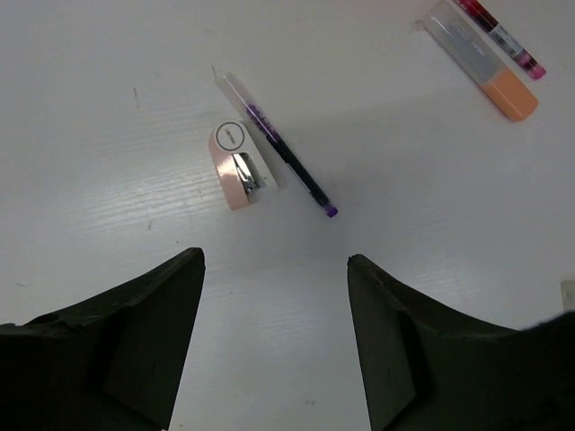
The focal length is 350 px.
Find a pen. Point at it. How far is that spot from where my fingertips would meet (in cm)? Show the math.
Where the fingertips would meet: at (273, 258), depth ≈ 14.9 cm
Pen: at (230, 85), depth ≈ 27.8 cm
Forward = object depth - fingertip depth = 27.8 - 14.9 = 12.9 cm
Right of the fingertips ≈ -3.9 cm
Down from the fingertips ≈ -12.2 cm
Straight-line distance = √(forward² + right² + down²) = √(12.9² + (-3.9)² + (-12.2)²) = 18.2 cm
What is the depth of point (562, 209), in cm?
31.1
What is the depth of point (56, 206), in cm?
28.2
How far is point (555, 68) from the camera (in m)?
0.293
